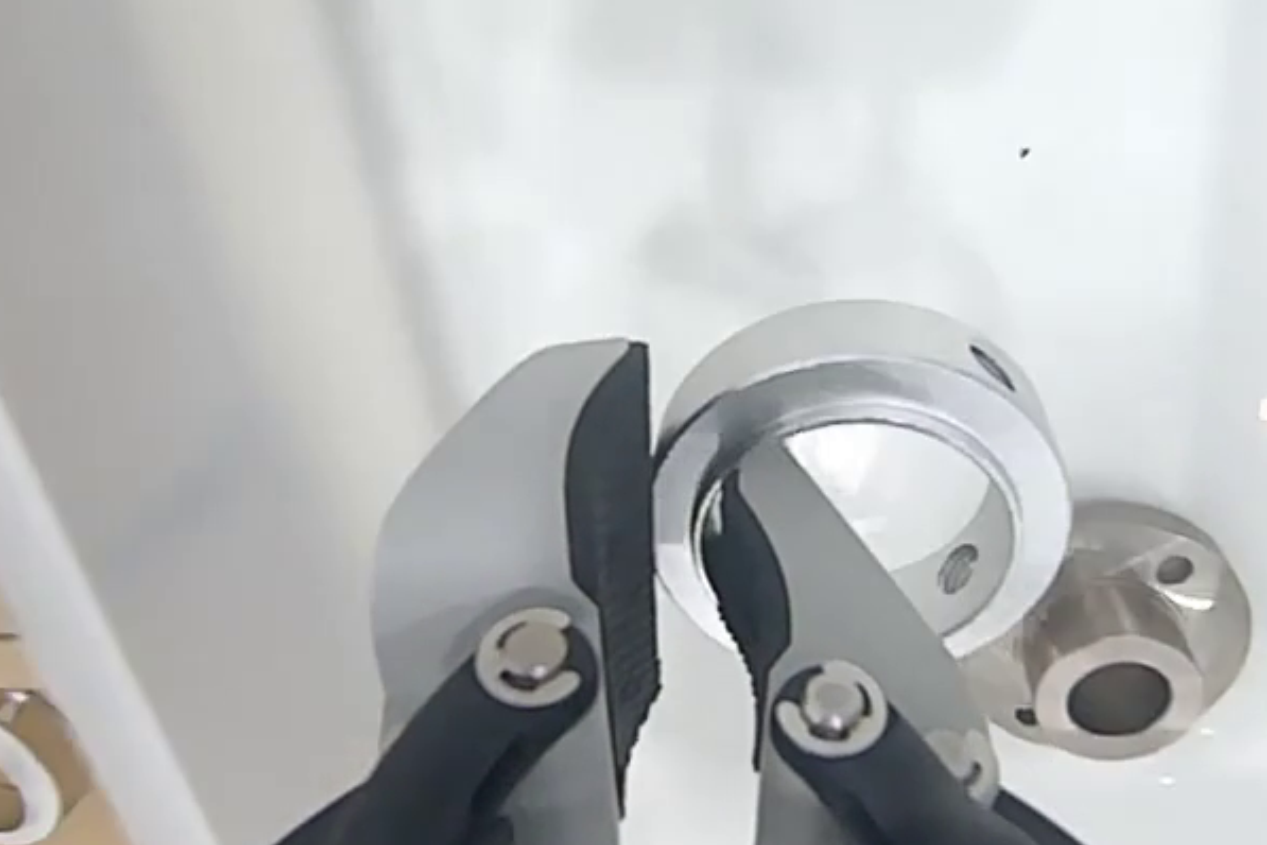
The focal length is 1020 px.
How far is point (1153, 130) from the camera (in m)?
0.158
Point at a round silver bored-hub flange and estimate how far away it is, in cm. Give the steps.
Pixel: (1136, 640)
Opposite edges: (1045, 741), (1201, 531)
Size in pixels = √((1201 - 1045)² + (741 - 531)²) = 262 px
Physical size ≈ 4.8 cm
Distance = focal length · physical size / size in pixels = 1020 · 4.8 / 262 = 18.7 cm
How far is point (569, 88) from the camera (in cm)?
16.5
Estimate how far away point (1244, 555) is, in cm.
19.1
